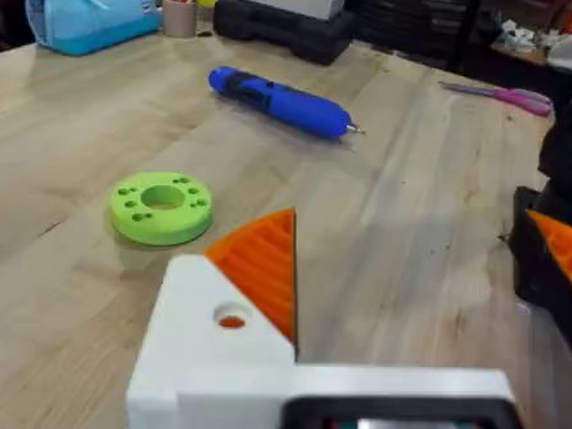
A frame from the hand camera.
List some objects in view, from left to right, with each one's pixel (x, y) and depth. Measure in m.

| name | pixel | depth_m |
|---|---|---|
| green plastic ring | [162, 209] | 0.437 |
| blue electric screwdriver | [317, 115] | 0.591 |
| pink scissors | [540, 105] | 0.827 |

